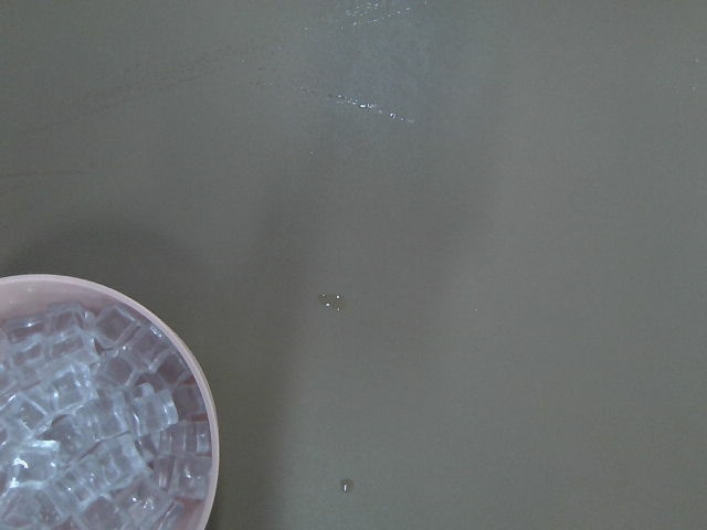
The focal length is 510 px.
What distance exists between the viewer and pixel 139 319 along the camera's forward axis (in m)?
0.313

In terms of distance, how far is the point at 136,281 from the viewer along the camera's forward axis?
0.378 meters

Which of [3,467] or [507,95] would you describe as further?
[507,95]

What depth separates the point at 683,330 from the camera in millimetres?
397

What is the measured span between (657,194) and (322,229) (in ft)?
0.881

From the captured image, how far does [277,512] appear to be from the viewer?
367 millimetres

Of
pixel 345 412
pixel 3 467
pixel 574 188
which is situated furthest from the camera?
pixel 574 188

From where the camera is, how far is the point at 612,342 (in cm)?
39.3

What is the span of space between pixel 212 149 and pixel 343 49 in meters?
0.130

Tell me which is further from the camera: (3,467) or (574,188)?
(574,188)

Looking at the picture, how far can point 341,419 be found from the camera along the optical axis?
376 millimetres

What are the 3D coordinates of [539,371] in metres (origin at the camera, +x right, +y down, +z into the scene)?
(0.140, 0.082, 0.388)

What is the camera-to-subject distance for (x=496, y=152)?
0.403m

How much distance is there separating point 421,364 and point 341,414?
0.070m

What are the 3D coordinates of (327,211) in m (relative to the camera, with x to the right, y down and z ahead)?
(-0.021, -0.040, 0.391)

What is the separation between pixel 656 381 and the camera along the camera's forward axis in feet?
1.286

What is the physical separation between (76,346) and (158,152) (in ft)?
0.509

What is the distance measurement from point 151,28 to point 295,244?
0.668ft

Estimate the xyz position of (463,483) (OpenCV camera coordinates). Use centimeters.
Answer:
(8.0, 16.2, 37.7)

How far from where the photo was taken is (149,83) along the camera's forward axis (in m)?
0.393

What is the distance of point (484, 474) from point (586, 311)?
14.5 cm

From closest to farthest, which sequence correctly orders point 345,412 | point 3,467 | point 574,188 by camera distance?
point 3,467 → point 345,412 → point 574,188
